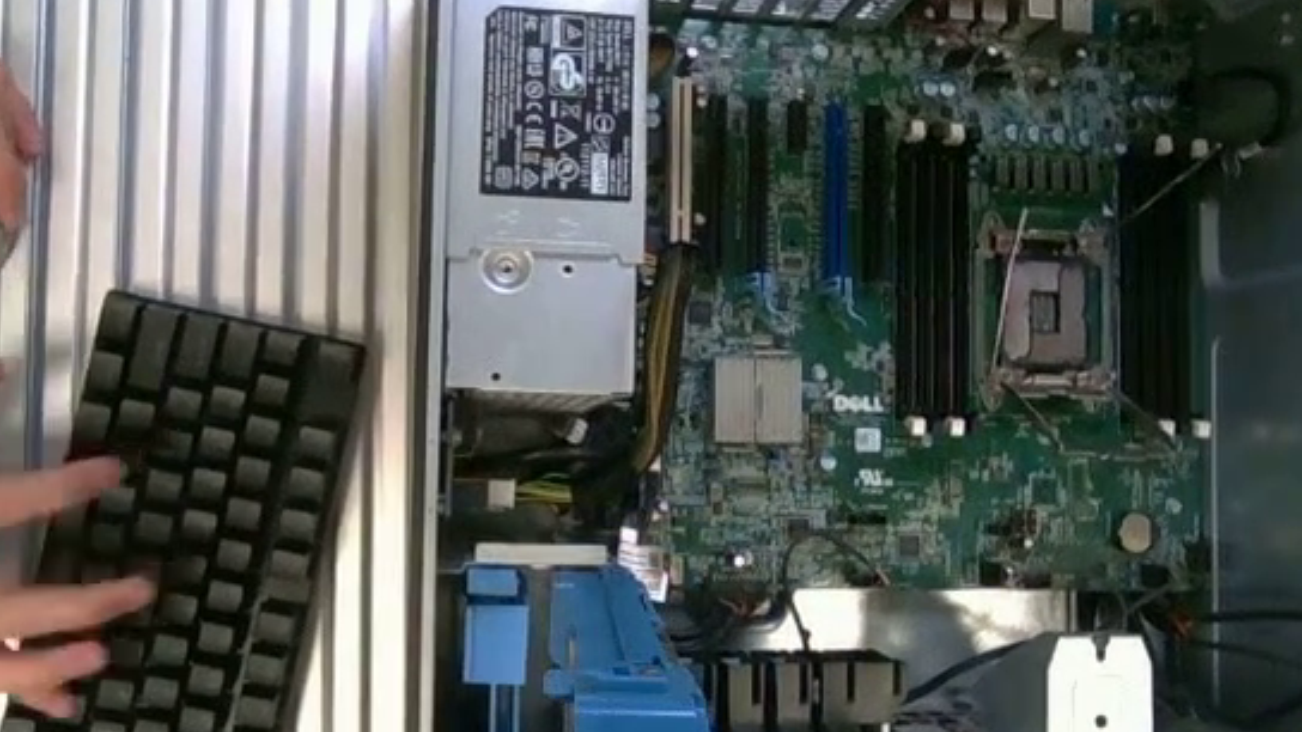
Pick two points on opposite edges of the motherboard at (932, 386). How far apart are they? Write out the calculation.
Actual size ≈ 29.1 cm
Edges: (932, 25), (932, 587)
Size in pixels = 587 - 25 = 562 px
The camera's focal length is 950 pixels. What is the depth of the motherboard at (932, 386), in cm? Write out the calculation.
Depth = focal length * actual size / size in pixels = 950 * 29.1 / 562 = 49.2 cm
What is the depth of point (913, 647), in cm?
48.1
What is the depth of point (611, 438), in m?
0.395
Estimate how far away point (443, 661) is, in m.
0.330
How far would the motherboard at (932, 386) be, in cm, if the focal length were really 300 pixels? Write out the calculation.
Depth = focal length * actual size / size in pixels = 300 * 29.1 / 562 = 15.5 cm
